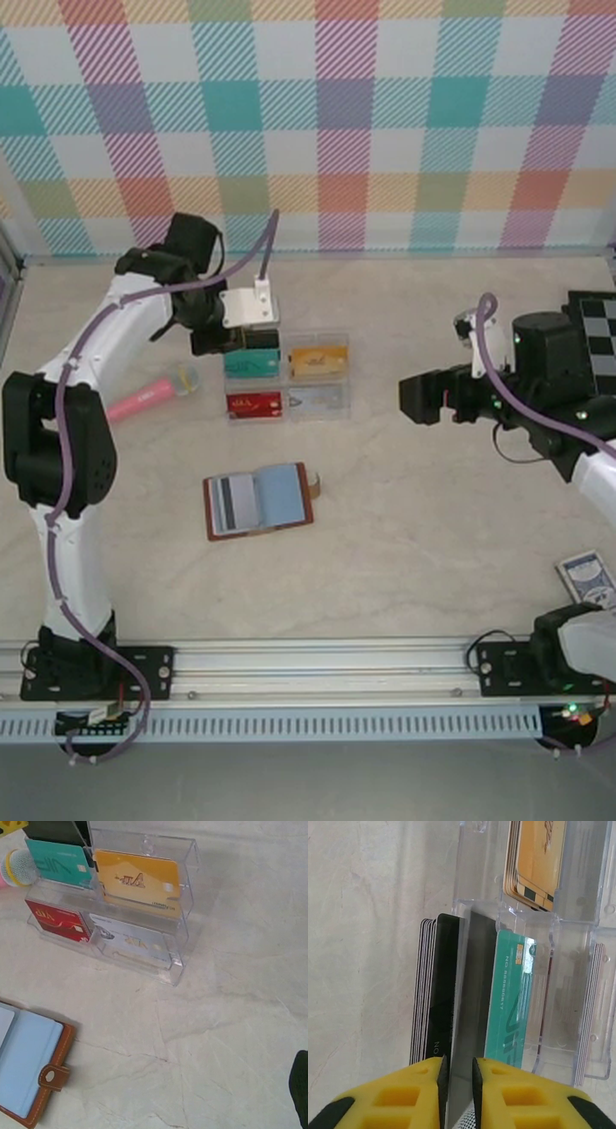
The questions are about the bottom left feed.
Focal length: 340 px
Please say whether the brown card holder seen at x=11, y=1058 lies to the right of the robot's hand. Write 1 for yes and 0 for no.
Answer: 0
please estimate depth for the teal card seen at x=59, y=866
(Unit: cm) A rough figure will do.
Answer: 38
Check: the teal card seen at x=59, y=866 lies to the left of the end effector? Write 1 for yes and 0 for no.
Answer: 1
